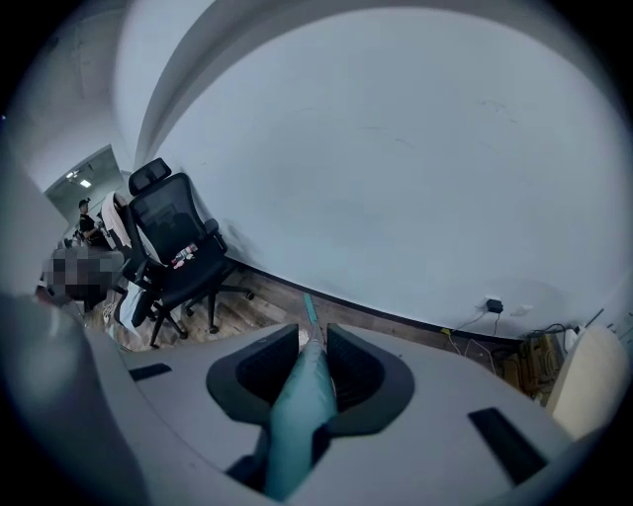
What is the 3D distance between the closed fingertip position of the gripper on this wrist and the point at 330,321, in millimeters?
927

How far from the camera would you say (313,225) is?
2.134 feet

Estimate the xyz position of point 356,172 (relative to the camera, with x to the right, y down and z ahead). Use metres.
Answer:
(0.123, -0.242, 0.418)

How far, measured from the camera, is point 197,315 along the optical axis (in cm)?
104.6

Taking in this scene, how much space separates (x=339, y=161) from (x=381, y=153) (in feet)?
0.416

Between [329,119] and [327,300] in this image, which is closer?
[329,119]

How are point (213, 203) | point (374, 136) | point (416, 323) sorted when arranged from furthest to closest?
point (213, 203) → point (416, 323) → point (374, 136)

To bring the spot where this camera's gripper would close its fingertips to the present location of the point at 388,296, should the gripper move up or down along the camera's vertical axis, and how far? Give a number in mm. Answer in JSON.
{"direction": "down", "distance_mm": 192}

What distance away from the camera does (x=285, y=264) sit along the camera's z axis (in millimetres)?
994

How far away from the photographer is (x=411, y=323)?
78.9 cm

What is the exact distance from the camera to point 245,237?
1009mm

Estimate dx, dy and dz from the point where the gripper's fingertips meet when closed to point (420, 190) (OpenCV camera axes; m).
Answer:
(0.309, -0.230, 0.255)

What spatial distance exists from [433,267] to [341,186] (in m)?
0.469

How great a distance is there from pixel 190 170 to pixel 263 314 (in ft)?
3.866

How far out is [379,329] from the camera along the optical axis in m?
0.838

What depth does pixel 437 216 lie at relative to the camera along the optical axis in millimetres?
382

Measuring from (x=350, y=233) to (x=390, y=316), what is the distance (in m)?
0.640

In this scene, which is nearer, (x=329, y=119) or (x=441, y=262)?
(x=329, y=119)

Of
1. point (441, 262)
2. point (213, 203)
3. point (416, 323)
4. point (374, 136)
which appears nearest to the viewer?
point (374, 136)

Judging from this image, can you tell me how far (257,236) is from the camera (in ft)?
3.023

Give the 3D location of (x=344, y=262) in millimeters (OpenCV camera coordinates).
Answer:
(138, 53, 714)

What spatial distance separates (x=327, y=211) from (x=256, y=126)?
0.426 meters

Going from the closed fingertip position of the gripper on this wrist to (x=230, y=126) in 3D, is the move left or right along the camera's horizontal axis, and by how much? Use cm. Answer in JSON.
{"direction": "left", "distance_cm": 35.1}

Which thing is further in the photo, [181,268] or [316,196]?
[181,268]

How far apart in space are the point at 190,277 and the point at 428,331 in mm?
1567

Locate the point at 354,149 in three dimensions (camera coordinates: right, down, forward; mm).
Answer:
(111, -294, 375)

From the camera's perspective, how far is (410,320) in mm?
780
